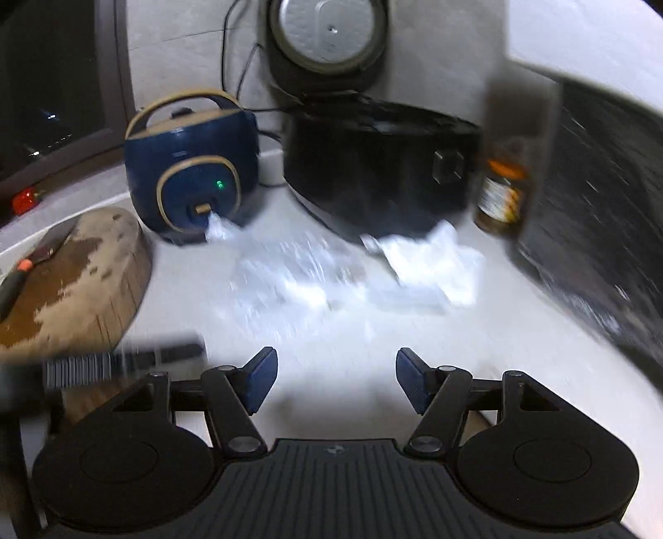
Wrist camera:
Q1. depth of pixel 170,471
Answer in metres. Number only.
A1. 0.044

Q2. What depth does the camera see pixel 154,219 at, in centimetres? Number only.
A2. 39.0

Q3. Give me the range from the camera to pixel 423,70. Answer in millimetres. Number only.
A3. 526

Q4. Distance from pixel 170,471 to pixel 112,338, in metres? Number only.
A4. 0.330

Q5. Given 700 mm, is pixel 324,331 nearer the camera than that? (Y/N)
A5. Y

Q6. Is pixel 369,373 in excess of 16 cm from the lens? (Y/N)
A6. Y

